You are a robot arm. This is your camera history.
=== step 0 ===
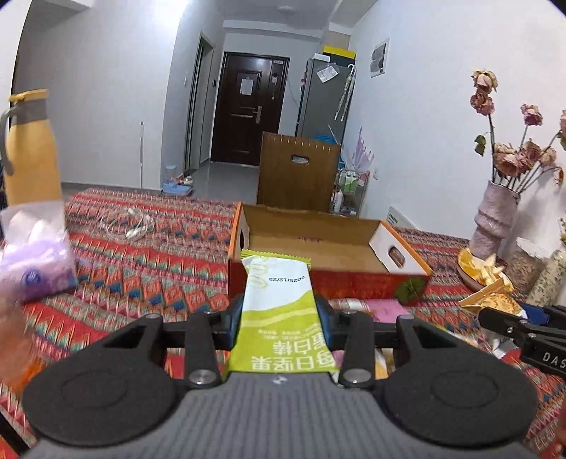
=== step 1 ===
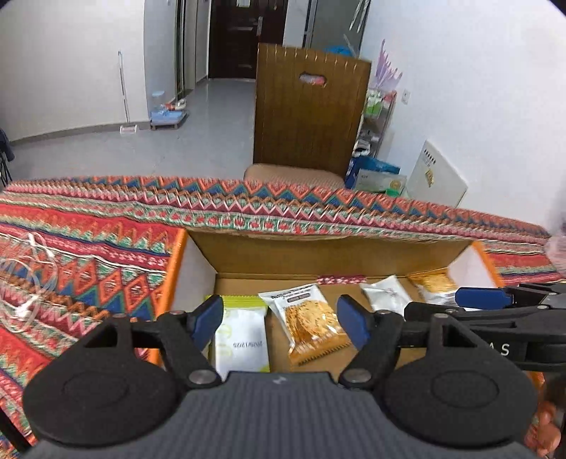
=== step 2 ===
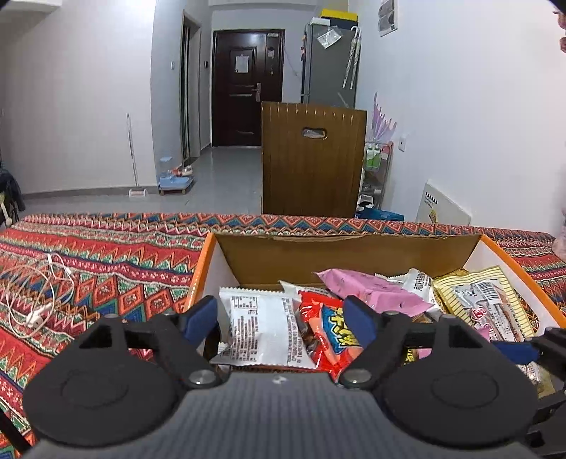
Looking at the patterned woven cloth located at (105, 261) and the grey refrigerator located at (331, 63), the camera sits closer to the patterned woven cloth.
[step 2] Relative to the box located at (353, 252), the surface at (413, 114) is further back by 1.08m.
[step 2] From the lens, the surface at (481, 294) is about 0.21m away.
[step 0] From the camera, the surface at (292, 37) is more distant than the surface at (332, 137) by 1.07m.
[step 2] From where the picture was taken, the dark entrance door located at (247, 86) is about 3.87m away.
